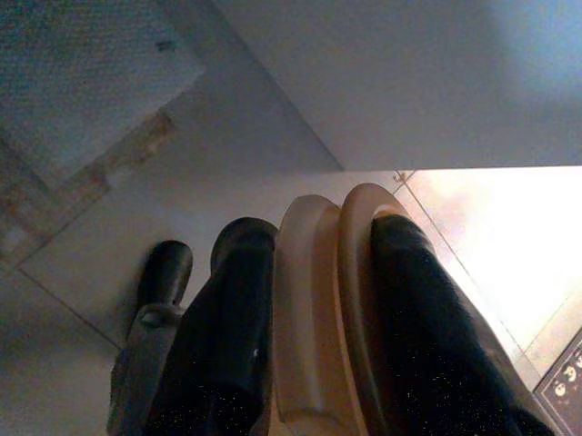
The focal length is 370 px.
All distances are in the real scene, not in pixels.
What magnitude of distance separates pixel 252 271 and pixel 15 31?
1.967ft

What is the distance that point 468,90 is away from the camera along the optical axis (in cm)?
33.4

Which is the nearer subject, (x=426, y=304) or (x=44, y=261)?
(x=426, y=304)

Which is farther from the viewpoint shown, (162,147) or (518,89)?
(162,147)

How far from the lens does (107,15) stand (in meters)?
0.52

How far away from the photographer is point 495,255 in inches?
33.42

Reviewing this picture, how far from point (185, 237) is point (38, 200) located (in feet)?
0.71

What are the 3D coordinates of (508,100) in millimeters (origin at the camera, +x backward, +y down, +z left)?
(-311, -100, -182)

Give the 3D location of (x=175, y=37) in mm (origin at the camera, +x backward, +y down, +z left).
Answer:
(-561, -275, 179)

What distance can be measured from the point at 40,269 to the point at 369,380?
24.70 inches

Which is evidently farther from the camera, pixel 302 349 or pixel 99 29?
pixel 99 29

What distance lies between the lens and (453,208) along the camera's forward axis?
797 mm

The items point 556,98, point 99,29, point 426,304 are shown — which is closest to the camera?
point 426,304

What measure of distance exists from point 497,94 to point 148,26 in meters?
0.48

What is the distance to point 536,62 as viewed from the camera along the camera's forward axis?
0.27m

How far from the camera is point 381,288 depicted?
0.07 metres

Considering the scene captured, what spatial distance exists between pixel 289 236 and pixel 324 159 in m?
0.60

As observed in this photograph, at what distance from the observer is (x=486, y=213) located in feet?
2.72

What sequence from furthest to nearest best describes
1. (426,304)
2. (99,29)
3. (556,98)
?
1. (99,29)
2. (556,98)
3. (426,304)

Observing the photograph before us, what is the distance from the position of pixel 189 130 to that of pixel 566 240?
0.93 metres

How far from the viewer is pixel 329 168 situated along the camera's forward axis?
67.9 cm

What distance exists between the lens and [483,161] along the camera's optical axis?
400 mm

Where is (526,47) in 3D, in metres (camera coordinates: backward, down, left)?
(-0.262, -0.122, -0.166)
